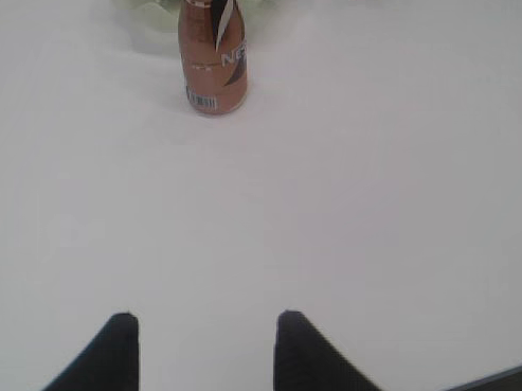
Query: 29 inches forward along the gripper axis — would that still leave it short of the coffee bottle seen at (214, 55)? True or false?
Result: false
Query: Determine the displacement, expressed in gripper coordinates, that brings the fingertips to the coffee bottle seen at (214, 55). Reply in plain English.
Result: Using the gripper's own axes, the move from the fingertips to the coffee bottle seen at (214, 55) is 0.011 metres to the right, 0.039 metres up and 0.349 metres forward.
